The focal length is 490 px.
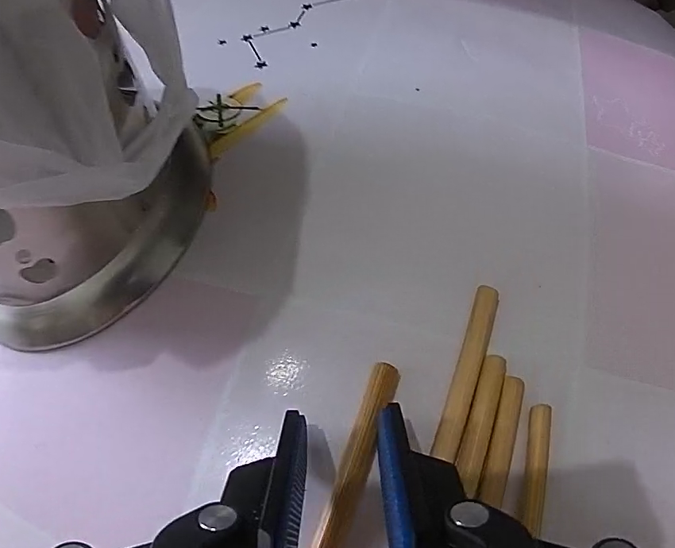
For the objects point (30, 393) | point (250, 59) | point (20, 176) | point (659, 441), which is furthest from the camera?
point (250, 59)

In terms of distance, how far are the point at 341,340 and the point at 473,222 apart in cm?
6.1

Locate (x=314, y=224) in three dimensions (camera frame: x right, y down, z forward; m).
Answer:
(-0.008, -0.017, 0.165)

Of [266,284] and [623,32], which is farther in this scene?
[623,32]

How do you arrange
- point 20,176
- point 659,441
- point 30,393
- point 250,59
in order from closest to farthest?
1. point 20,176
2. point 659,441
3. point 30,393
4. point 250,59

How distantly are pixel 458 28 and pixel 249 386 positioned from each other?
7.61 inches

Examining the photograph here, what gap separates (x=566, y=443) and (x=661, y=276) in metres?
0.073

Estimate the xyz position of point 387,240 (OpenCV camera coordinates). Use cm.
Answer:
(1.6, -1.1, 16.0)

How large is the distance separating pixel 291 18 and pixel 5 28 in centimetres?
18.2

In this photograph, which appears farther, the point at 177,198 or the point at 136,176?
the point at 177,198

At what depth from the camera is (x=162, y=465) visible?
12.8 cm

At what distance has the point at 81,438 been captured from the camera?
0.133m

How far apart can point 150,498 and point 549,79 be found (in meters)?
0.228

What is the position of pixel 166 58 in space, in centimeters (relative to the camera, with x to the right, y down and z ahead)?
(-5.0, -6.4, 12.8)

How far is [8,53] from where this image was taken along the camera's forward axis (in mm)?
75

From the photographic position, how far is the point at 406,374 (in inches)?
5.41

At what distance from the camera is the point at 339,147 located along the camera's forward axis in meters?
0.181

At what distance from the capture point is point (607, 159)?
0.568 feet

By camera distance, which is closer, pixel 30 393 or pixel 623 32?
pixel 30 393

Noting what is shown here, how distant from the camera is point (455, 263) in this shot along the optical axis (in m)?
0.154

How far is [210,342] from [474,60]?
6.59 inches

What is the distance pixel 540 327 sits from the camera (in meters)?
0.141

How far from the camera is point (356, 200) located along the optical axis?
0.168 metres
